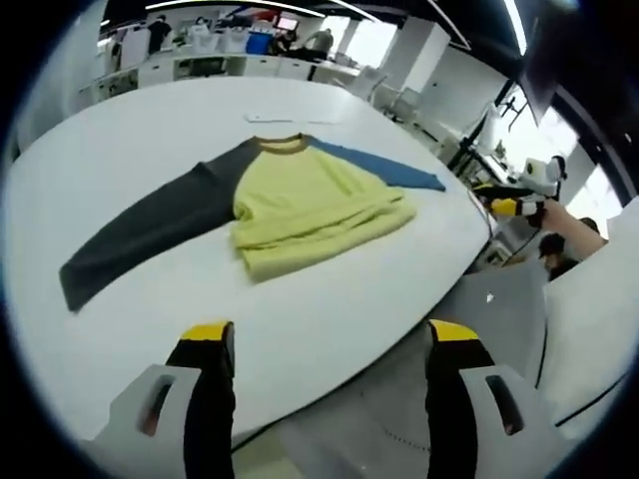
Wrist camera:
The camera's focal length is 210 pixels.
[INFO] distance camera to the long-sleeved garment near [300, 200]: 33.8 centimetres.
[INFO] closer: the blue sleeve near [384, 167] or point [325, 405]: Point [325, 405].
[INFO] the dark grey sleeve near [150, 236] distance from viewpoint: 20.6 centimetres.
